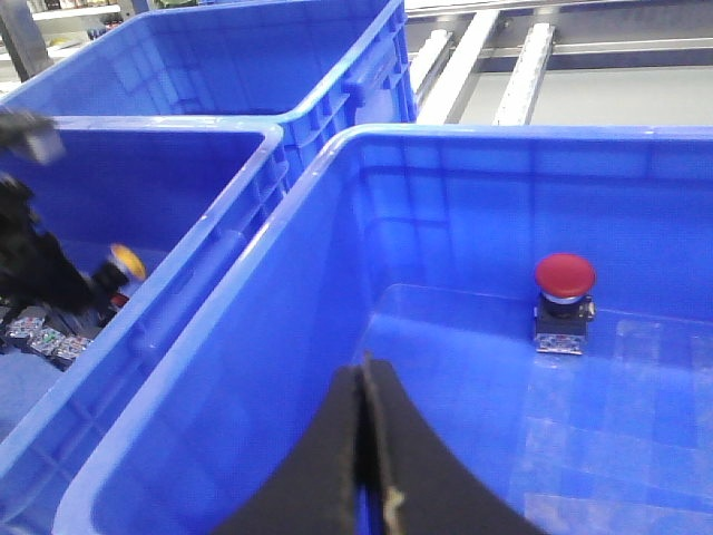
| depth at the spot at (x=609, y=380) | 0.399 m |
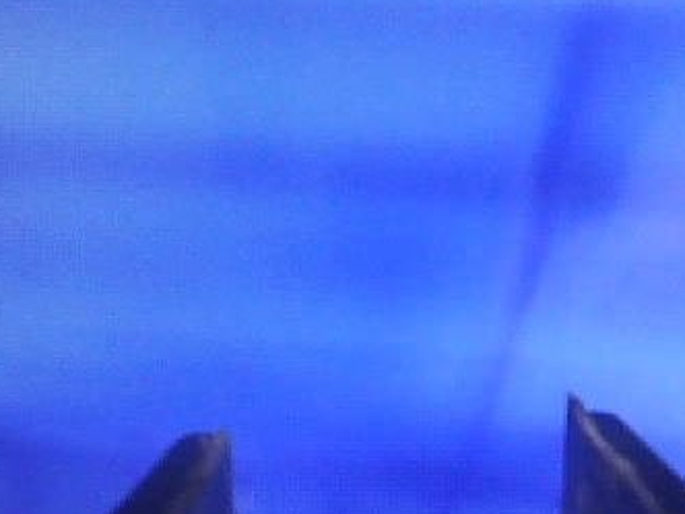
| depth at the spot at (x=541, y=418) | 0.188 m |
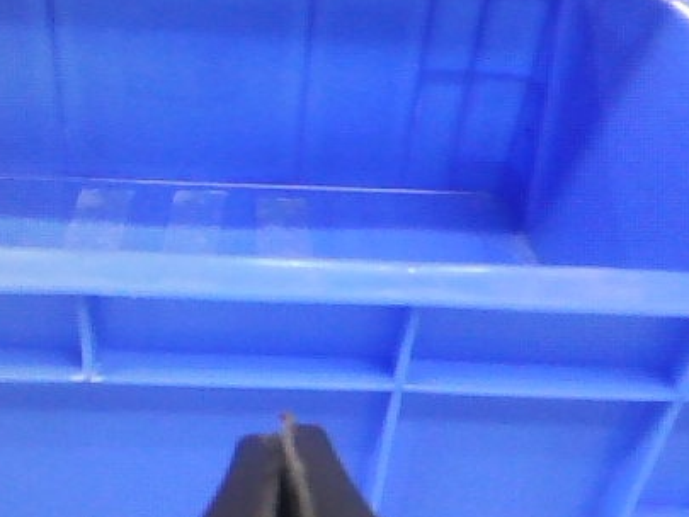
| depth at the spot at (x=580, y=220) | 0.428 m |
